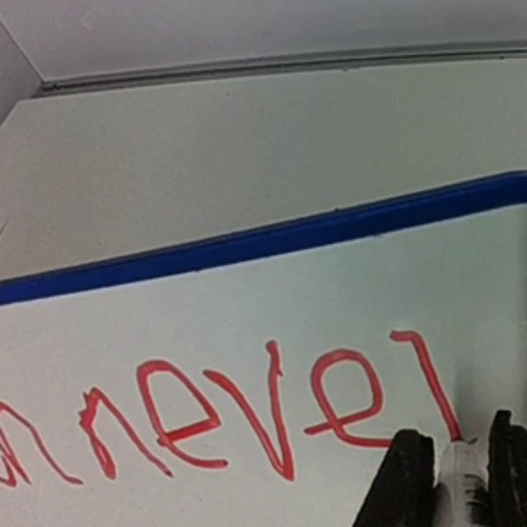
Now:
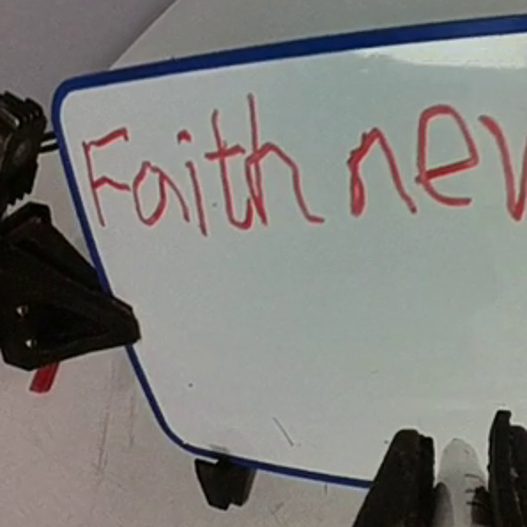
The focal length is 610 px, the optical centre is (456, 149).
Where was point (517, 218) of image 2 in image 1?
[289, 478]
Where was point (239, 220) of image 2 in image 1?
[4, 477]
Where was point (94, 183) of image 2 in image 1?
out of view
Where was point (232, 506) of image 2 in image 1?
out of view
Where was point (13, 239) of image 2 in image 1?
out of view
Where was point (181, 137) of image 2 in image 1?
out of view
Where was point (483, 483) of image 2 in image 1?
on the gripper
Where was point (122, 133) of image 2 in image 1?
out of view
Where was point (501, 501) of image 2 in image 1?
on the gripper
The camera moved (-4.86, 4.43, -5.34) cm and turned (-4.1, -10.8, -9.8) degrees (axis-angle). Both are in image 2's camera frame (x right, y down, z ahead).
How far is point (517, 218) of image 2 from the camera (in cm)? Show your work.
Same point in image 1: (289, 478)
Lens distortion: too large to triangulate
Depth by eye ≈ 20.2 cm
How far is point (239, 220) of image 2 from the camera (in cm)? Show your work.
Same point in image 1: (4, 477)
Lens distortion: too large to triangulate
Depth by eye ≈ 23.0 cm
